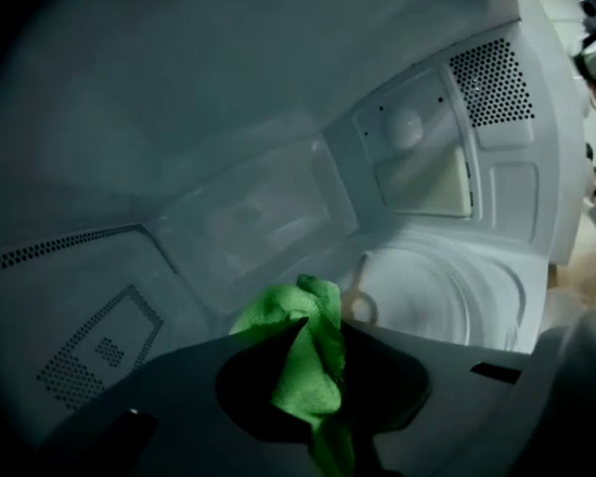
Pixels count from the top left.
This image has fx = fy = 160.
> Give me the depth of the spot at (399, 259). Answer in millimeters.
166 millimetres
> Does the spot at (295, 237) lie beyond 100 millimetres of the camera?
Yes
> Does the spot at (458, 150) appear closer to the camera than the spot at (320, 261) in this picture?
Yes
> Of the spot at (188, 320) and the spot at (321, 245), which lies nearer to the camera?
The spot at (188, 320)
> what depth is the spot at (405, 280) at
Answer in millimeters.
141 millimetres
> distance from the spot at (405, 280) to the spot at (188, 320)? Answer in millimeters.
261 millimetres
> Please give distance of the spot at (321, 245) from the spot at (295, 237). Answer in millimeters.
47 millimetres
